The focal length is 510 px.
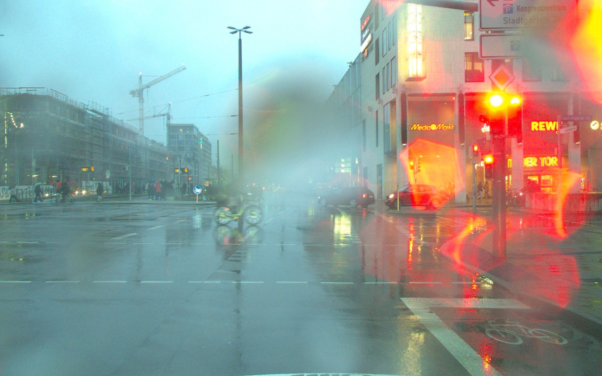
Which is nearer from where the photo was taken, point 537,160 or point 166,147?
point 166,147

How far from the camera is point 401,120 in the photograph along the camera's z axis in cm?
4520

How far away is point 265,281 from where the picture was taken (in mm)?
7874

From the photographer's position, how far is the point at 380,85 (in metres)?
52.4

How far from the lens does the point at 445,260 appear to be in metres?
10.6

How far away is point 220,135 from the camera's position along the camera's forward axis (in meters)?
39.4

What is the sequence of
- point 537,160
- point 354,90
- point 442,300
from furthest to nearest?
point 354,90 → point 537,160 → point 442,300

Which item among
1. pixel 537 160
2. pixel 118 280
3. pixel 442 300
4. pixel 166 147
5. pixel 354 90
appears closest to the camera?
pixel 442 300

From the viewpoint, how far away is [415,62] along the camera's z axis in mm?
11011

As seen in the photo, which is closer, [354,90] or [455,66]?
[455,66]

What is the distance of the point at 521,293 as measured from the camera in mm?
7303

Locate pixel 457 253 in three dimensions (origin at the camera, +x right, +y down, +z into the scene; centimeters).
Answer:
(348, 140, 1138)

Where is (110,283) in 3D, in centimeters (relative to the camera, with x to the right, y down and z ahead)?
(-287, 136, 773)

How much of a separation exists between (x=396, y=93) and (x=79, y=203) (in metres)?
27.8

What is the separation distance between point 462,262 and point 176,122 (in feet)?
104

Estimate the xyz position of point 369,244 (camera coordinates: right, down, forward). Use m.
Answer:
(7.52, 5.89, 56.35)

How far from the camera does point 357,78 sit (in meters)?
55.7

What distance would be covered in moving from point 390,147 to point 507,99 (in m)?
11.9

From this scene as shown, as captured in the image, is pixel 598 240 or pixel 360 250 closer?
pixel 598 240

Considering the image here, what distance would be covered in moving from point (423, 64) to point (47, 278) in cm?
820

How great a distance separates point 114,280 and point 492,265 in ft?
22.2

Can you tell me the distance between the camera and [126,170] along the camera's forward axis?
45.3 meters

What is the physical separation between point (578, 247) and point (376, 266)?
1763 inches
